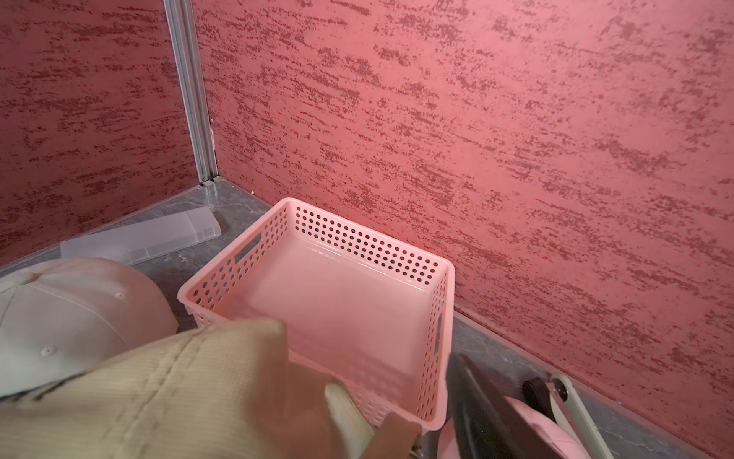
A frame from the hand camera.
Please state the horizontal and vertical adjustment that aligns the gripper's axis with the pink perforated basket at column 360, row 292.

left: 0.6 centimetres, down: 22.2 centimetres

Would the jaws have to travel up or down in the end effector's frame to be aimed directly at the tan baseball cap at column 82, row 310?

down

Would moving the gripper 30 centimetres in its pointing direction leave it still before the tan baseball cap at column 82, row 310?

no

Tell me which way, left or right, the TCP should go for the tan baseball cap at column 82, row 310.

left

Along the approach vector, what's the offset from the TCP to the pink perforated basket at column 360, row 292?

about 30.3 centimetres

